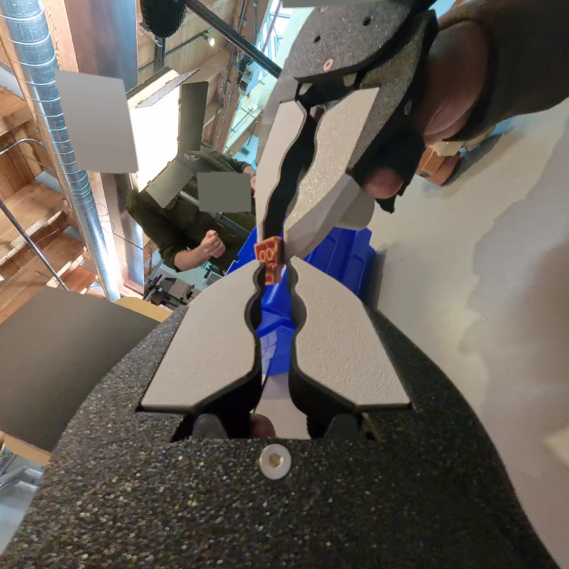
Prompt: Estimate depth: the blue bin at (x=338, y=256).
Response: about 36.0 cm

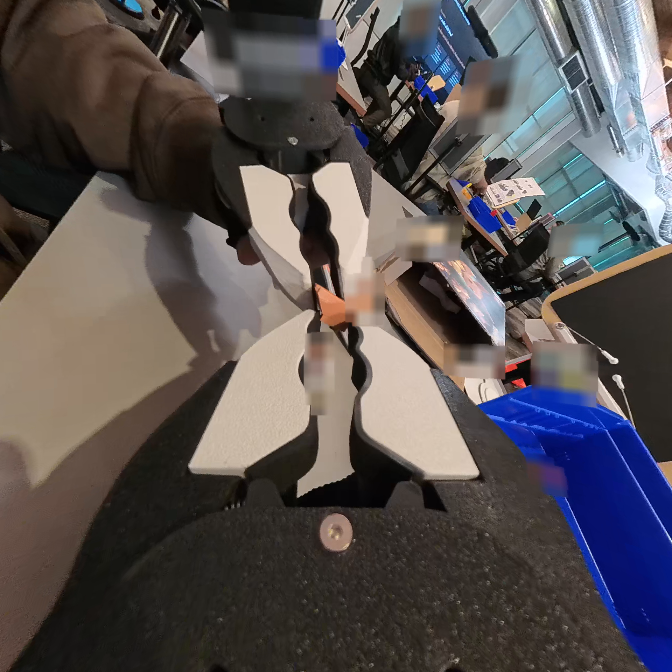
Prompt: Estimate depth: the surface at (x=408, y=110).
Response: about 351.5 cm

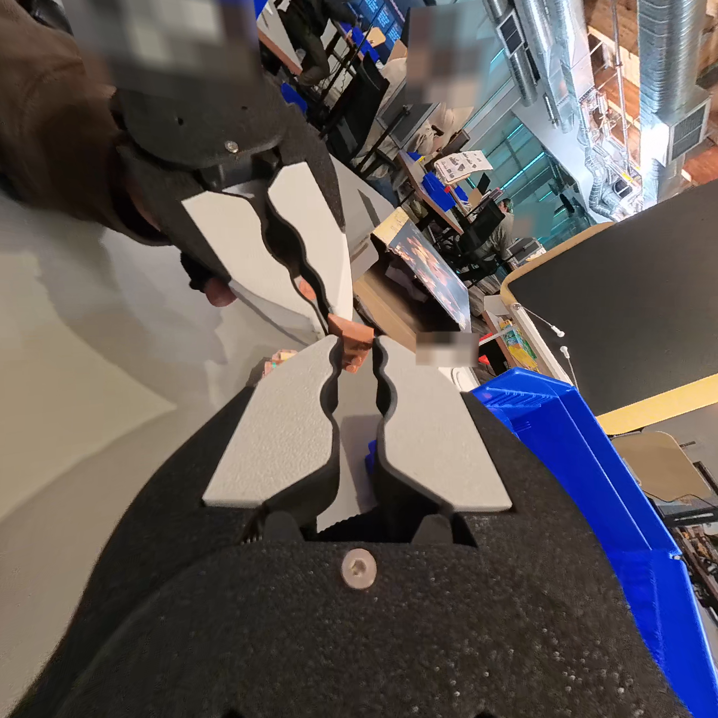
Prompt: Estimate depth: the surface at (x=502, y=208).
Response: about 380.5 cm

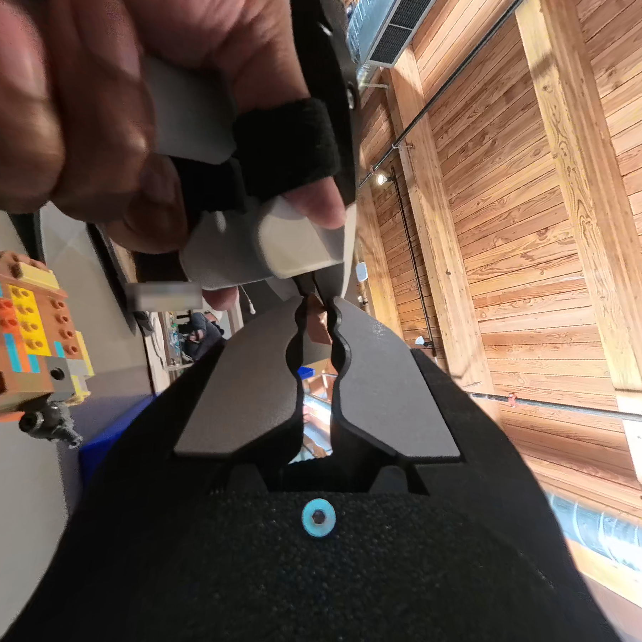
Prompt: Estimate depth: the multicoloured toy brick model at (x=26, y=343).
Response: about 11.1 cm

